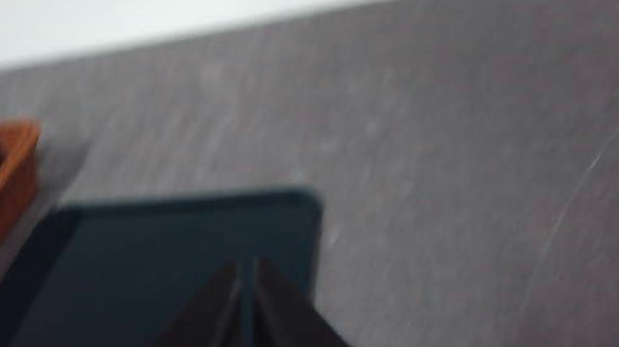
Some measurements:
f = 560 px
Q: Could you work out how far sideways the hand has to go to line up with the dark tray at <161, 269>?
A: Left: 2.6 inches
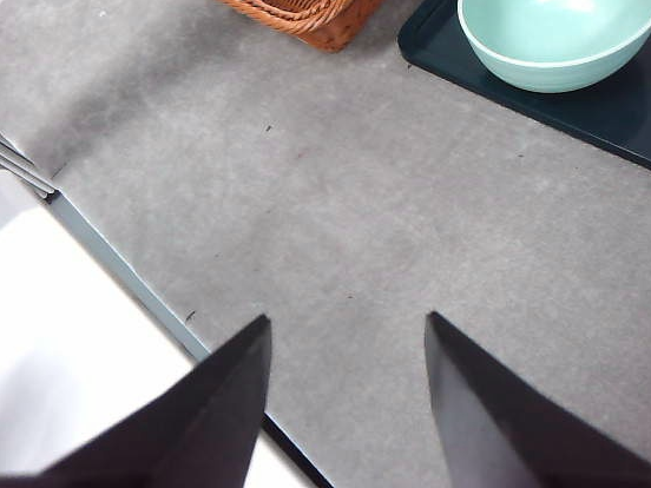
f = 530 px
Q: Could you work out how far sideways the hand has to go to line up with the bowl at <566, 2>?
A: Right: 6.1 inches
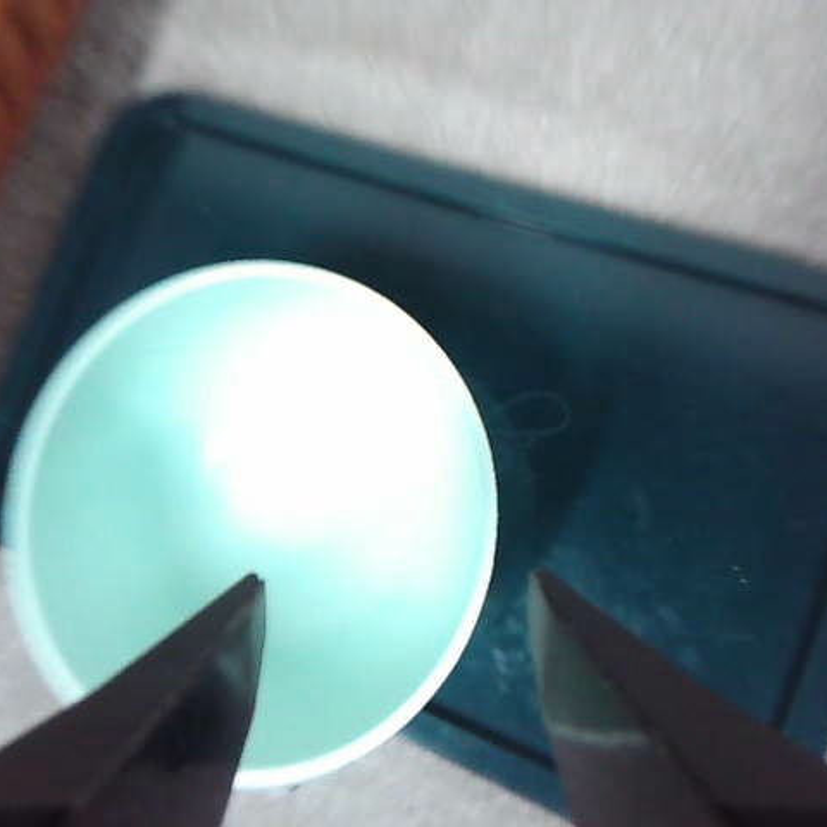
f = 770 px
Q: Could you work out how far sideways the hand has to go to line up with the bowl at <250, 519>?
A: Left: 1.8 inches
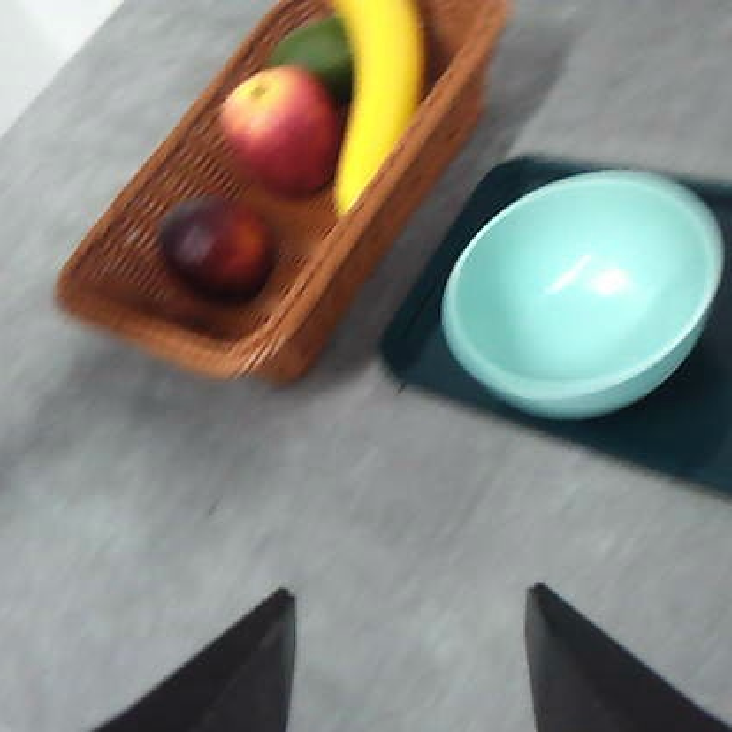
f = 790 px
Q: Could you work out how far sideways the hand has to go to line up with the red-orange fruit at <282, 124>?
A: Left: 3.0 inches
